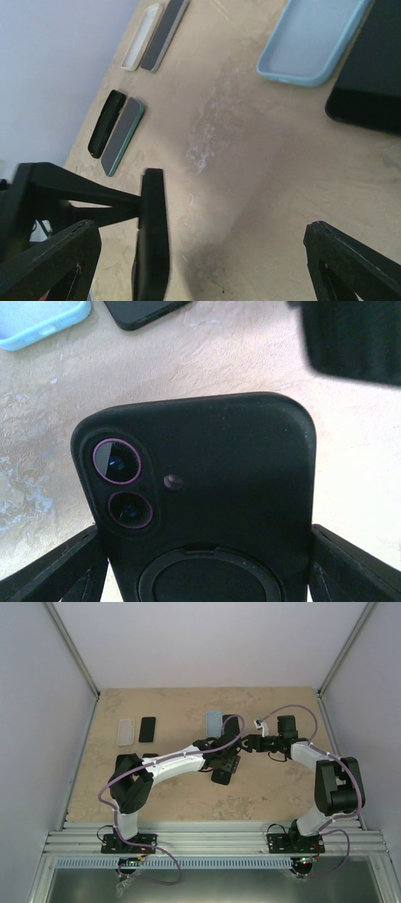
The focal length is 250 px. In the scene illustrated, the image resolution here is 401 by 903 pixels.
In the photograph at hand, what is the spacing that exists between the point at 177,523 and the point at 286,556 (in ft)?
0.123

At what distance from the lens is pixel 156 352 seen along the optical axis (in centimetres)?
18.8

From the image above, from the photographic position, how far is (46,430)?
177 millimetres

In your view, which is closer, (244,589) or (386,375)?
(386,375)

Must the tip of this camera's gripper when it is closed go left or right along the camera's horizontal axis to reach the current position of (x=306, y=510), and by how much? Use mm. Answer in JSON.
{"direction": "right", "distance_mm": 31}

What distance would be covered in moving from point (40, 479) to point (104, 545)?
126 mm

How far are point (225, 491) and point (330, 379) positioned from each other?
17.2cm

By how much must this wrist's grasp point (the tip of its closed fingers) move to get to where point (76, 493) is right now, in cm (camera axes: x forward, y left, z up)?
(7.9, 9.1, 0.4)

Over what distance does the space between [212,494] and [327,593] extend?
0.042m

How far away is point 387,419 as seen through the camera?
0.197 meters

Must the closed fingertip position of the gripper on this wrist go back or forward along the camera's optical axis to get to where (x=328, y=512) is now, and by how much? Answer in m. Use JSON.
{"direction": "forward", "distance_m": 0.091}

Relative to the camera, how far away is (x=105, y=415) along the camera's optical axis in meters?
0.070

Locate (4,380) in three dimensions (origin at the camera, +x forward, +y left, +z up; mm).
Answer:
(178, 145, 53)

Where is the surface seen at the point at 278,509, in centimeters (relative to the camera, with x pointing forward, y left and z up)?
(7.4, -2.3, -1.7)

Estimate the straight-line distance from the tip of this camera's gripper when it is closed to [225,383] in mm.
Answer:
130

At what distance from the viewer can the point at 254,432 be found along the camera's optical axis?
66mm

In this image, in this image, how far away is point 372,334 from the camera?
35mm

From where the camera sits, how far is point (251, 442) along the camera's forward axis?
0.067 meters

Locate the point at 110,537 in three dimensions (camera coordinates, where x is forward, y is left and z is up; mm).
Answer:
(80, 30, -28)

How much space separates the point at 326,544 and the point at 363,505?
0.150 metres

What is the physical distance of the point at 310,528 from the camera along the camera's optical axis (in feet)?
0.253

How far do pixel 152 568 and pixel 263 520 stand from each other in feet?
0.146

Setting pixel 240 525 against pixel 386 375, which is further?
pixel 240 525

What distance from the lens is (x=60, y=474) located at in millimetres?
175

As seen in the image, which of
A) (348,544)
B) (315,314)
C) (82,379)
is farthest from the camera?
(82,379)

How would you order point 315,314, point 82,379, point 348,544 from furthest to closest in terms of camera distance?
point 82,379 → point 348,544 → point 315,314

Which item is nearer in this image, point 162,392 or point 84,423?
point 84,423
